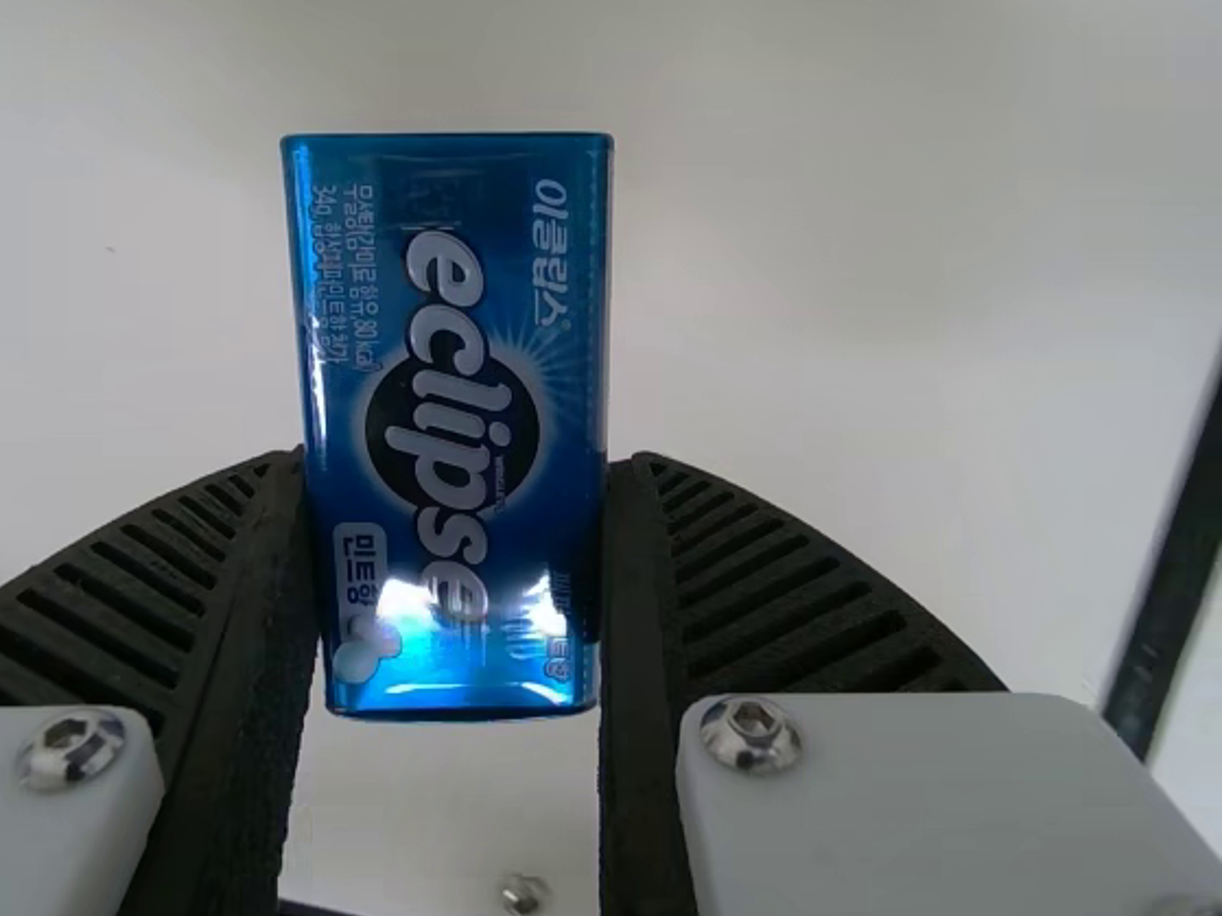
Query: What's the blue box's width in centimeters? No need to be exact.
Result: Width-wise, the blue box comes in at 4 centimeters.
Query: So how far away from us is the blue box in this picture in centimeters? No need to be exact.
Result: The estimated depth of the blue box from the camera is 10 centimeters.
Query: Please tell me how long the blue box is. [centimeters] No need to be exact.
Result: The longest visible dimension of the blue box is 7 centimeters.
